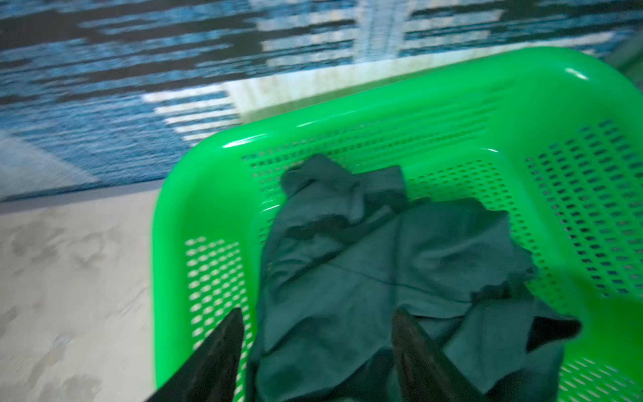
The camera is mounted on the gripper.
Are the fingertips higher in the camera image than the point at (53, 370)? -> yes
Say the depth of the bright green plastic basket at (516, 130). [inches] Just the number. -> 9.0
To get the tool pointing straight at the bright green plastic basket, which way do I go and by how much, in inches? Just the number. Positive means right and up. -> (+8.0, +1.7)
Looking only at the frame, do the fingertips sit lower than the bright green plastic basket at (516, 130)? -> yes
